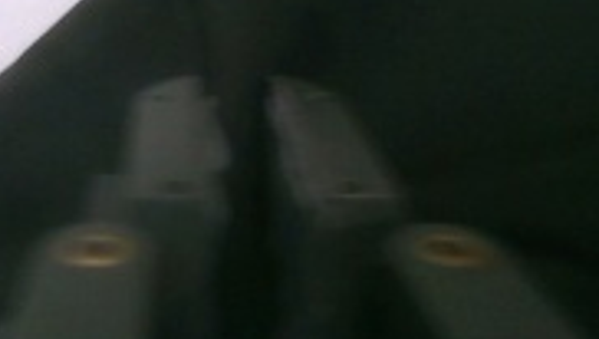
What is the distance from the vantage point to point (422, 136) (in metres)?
0.130

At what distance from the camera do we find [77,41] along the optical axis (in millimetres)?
116

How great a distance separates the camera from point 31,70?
0.110m

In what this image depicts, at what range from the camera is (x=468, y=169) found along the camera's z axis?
0.128m

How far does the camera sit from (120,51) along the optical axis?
0.118 m

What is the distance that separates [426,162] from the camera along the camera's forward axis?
127mm
